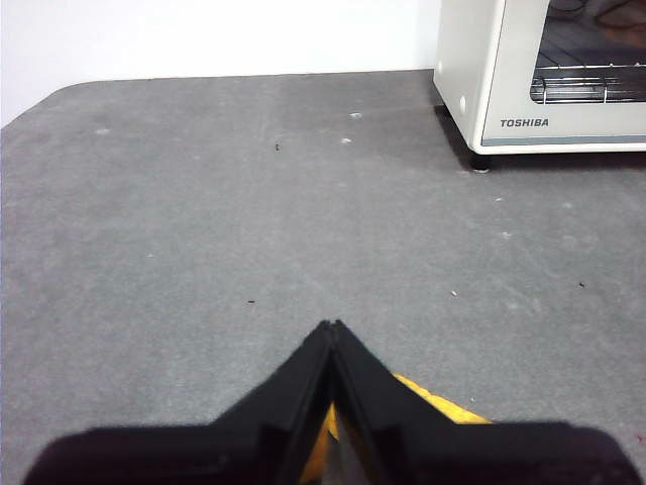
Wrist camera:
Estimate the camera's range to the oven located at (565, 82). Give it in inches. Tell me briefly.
Somewhere near 15.0 in.
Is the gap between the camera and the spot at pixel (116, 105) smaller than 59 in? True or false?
True
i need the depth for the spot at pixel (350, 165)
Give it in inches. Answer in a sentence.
I'd say 18.2 in.
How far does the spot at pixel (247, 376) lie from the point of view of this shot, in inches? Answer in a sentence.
The camera is 10.1 in from the spot at pixel (247, 376).
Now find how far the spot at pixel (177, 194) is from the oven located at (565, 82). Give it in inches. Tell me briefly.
Close to 13.8 in.
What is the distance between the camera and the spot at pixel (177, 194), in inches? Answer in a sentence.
Its depth is about 16.7 in.
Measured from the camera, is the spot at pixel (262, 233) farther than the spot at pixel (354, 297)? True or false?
True
